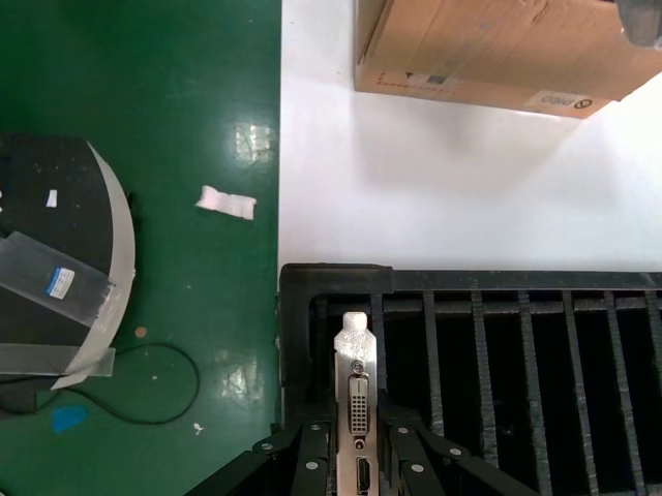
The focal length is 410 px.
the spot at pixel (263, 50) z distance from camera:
111.6 cm
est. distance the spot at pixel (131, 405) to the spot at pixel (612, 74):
102.7 cm
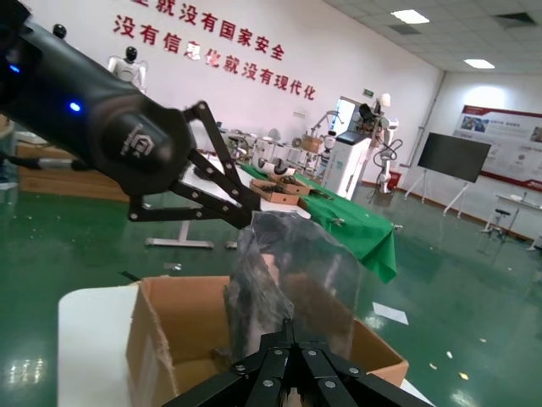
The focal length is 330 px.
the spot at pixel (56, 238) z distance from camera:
227.6 cm
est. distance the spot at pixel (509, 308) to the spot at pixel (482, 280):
58.2 cm
